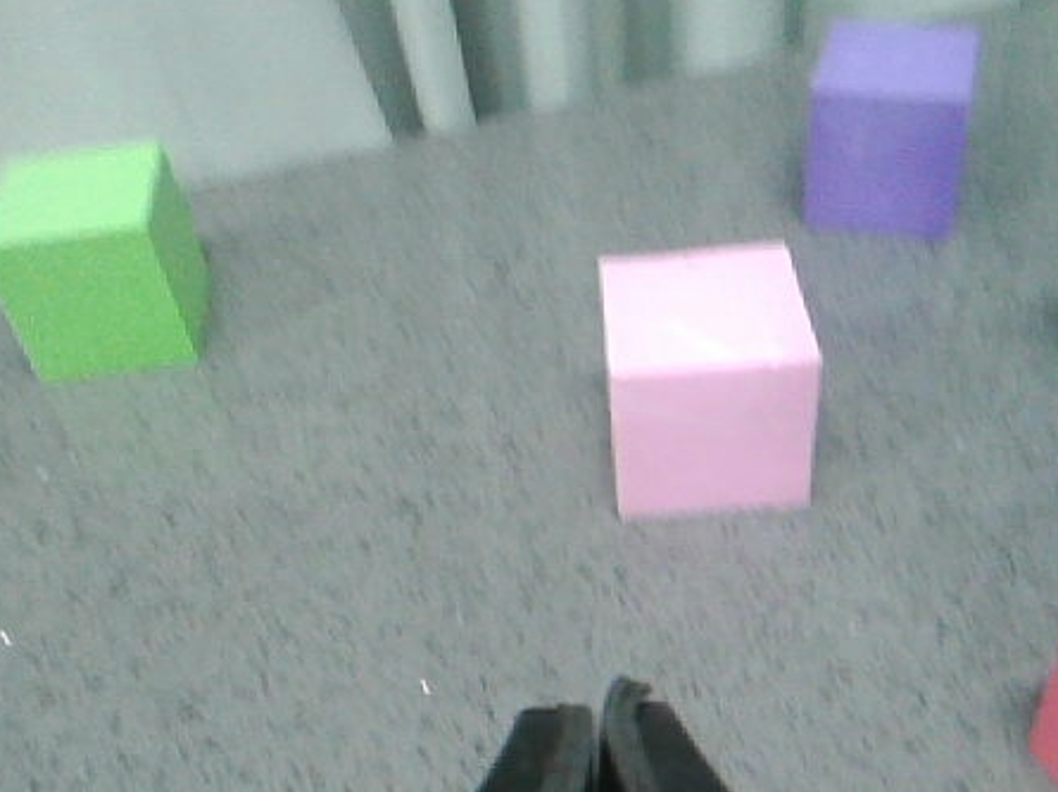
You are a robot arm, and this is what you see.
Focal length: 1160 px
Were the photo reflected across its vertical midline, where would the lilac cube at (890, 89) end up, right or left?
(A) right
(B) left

(B)

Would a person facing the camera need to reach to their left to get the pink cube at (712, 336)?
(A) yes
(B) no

(A)

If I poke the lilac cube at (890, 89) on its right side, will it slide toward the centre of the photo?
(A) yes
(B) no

(A)

